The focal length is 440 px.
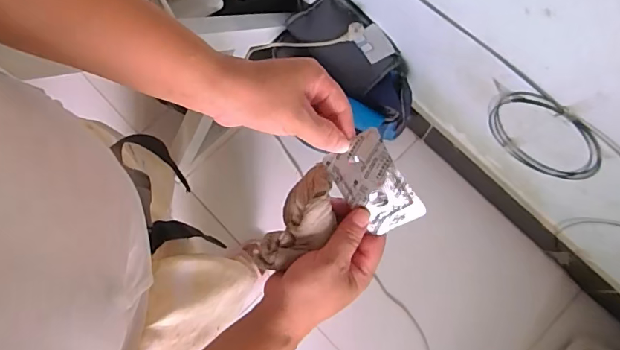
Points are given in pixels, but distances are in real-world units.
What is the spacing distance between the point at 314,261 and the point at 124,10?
225mm

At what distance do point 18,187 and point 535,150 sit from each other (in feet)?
3.089

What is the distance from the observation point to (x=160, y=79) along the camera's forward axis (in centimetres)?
30.5

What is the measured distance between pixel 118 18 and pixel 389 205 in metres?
0.236

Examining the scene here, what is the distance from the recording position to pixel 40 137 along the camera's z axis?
0.285 meters

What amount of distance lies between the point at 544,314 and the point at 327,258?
3.328 ft

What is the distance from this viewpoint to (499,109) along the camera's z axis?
90.3 centimetres

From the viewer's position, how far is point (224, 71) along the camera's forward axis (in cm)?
30.4

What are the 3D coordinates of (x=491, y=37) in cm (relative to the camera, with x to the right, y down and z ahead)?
(32.7, -24.7, 78.9)

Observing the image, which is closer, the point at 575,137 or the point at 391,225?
the point at 391,225

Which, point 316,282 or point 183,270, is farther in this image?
point 183,270

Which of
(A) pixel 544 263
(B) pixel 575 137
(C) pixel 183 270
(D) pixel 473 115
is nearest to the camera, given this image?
(C) pixel 183 270

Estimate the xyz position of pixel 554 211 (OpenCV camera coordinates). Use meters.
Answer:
(0.576, 0.085, 1.031)

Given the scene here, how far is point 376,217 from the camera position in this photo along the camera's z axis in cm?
36.4

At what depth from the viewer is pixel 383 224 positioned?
36.6 cm

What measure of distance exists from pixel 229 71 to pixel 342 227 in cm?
15.3

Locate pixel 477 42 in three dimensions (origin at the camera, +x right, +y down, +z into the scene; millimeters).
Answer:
(315, -249, 824)

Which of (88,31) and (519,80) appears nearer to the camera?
(88,31)

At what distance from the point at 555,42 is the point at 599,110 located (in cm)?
13.5

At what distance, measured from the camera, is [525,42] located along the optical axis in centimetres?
74.3

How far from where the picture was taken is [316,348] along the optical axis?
49.07 inches

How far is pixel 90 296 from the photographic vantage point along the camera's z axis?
23.5 centimetres

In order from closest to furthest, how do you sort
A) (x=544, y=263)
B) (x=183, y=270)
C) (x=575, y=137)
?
(x=183, y=270), (x=575, y=137), (x=544, y=263)
